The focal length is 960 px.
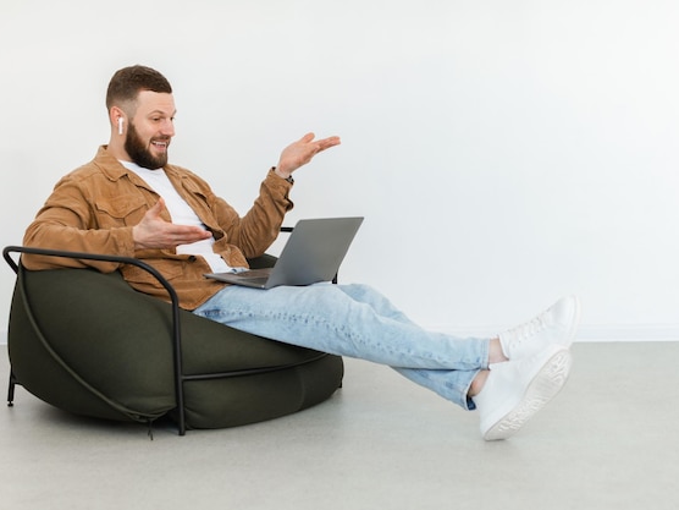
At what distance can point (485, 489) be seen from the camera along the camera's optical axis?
248 cm

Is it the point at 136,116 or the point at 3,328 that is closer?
the point at 136,116

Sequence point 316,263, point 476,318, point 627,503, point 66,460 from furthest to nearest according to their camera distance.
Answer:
point 476,318 → point 316,263 → point 66,460 → point 627,503

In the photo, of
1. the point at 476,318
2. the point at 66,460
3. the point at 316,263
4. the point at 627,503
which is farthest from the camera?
the point at 476,318

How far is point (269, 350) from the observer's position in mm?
3221

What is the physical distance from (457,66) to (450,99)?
179 mm

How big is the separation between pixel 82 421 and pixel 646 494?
1.92 metres

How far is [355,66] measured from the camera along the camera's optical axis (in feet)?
16.7

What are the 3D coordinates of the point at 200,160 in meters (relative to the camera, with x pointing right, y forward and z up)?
(-0.74, 5.14, 0.50)

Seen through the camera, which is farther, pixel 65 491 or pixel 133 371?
pixel 133 371

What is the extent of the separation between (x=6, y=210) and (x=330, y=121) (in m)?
1.84

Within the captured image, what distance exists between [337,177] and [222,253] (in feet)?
5.06

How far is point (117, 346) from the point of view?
303 centimetres

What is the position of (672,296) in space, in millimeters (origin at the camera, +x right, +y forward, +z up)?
(1773, 5067, -221)

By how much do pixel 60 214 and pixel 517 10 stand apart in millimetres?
2857

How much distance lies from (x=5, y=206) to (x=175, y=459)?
2906 mm

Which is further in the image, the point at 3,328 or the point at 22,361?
the point at 3,328

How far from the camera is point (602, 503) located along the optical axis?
236cm

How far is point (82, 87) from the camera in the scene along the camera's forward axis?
17.0 feet

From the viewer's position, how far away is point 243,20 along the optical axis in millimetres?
5087

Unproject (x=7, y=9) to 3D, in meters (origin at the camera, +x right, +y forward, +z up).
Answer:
(-1.79, 5.19, 1.33)

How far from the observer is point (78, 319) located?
309cm

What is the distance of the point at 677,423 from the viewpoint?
10.4 ft
